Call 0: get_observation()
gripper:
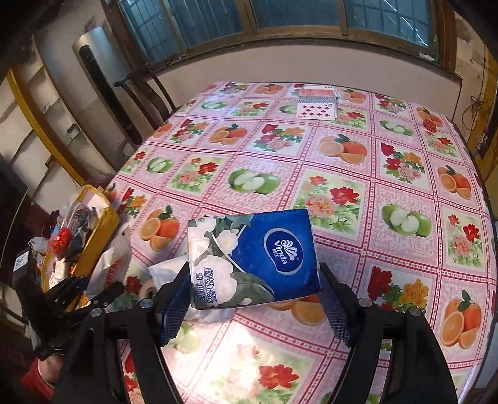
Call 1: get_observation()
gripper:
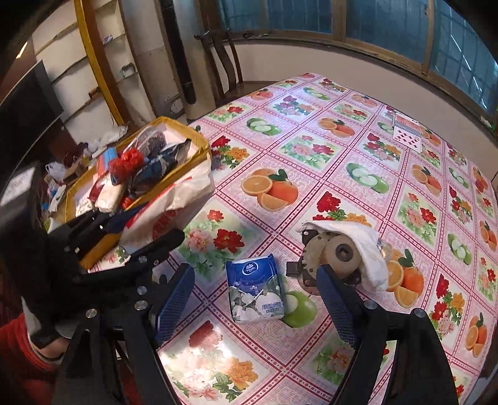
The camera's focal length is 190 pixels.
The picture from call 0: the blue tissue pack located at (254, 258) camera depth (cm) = 9.7
